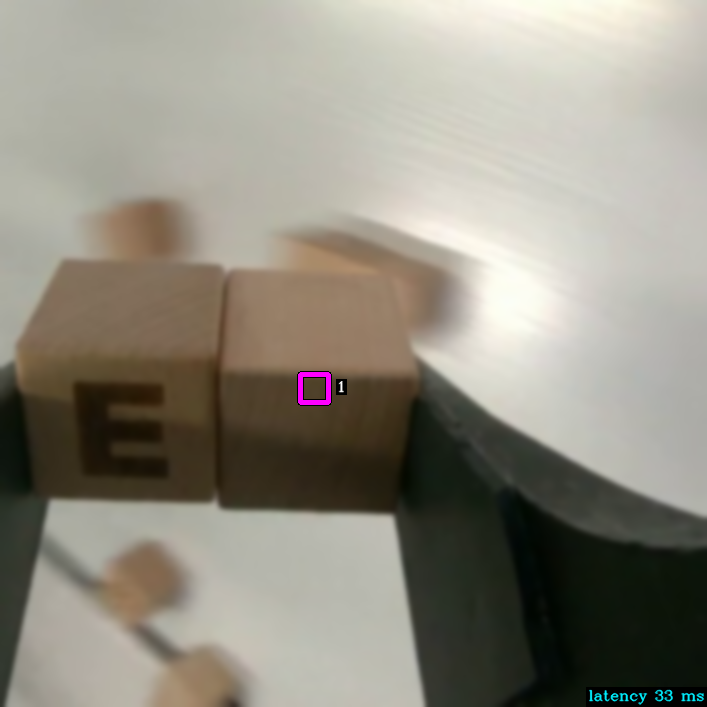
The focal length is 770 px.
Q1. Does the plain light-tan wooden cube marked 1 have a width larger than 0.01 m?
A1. Yes

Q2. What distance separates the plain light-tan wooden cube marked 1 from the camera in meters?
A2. 0.117 m

